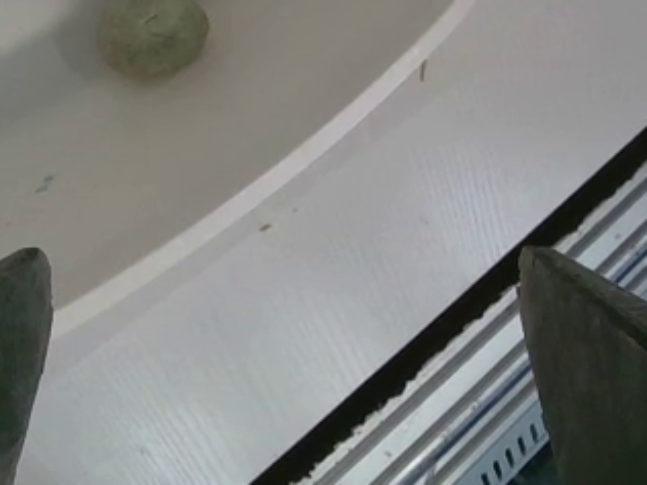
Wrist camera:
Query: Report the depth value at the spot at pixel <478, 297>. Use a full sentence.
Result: The camera sees the spot at pixel <478, 297> at a depth of 0.440m.
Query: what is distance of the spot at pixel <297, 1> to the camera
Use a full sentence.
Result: Along the camera's viewing axis, the spot at pixel <297, 1> is 0.282m out.
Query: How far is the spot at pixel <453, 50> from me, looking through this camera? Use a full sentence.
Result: Seen from the camera, the spot at pixel <453, 50> lies at a depth of 0.366m.
